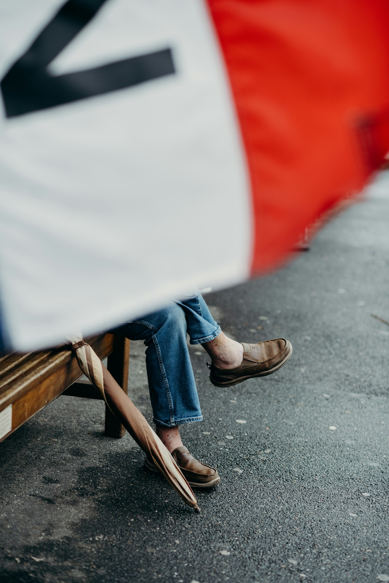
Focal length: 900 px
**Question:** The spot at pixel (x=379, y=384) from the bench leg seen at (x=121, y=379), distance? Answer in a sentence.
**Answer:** The real-world distance between the spot at pixel (x=379, y=384) and the bench leg seen at (x=121, y=379) is approximately 1.20 m.

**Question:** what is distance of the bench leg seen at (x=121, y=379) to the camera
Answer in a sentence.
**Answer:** From the viewpoint of this photo, the bench leg seen at (x=121, y=379) is 3.08 m away.

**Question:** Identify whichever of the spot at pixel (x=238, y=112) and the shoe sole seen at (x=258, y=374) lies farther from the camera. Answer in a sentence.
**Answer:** Looking at the spot at pixel (x=238, y=112) and the shoe sole seen at (x=258, y=374), the one further back is the shoe sole seen at (x=258, y=374).

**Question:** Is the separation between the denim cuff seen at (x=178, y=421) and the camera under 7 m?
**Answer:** yes

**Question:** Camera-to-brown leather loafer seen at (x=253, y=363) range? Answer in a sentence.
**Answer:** Seen from the camera, the brown leather loafer seen at (x=253, y=363) lies at a depth of 3.03 m.

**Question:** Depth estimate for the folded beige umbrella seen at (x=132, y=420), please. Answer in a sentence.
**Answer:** The folded beige umbrella seen at (x=132, y=420) lies at roughly 2.58 m from the camera.

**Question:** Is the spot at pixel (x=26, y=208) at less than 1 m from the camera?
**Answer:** no

